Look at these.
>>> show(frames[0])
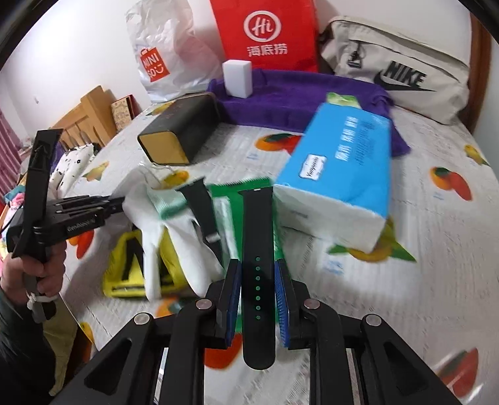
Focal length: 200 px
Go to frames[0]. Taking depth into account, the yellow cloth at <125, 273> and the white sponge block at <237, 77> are 382 mm apart.
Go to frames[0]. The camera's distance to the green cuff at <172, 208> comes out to 174 mm.
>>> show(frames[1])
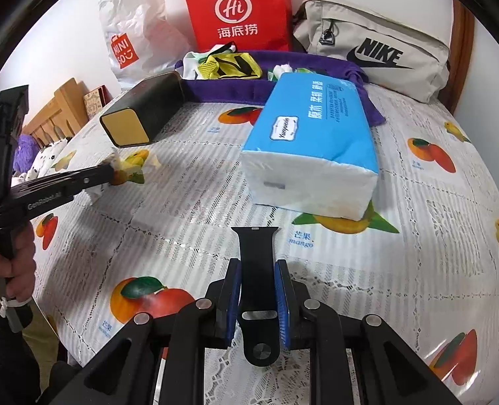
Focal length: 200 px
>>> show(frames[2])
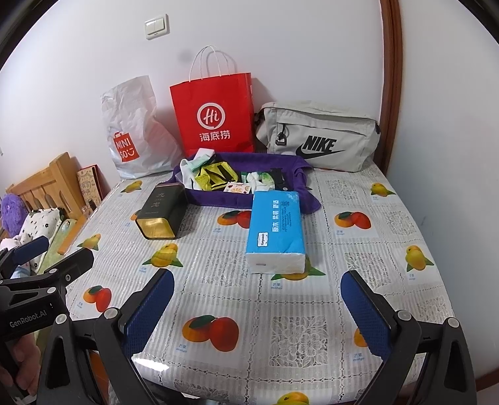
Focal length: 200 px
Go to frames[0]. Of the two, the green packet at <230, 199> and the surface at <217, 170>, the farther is the surface at <217, 170>.
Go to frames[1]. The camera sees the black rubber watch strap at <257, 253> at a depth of 131 mm.
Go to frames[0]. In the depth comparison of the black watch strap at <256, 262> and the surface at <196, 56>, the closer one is the black watch strap at <256, 262>.
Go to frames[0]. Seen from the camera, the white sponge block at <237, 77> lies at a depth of 353 mm.
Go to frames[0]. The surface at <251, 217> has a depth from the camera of 133 mm.
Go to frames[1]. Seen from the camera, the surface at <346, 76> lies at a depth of 269 mm.
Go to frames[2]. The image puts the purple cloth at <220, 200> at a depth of 457 mm.
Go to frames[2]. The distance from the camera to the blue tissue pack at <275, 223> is 326 mm.
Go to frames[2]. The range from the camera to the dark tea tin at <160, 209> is 377 mm.
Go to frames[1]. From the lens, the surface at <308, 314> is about 69 mm away.
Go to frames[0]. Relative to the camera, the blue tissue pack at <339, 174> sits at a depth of 139 mm.
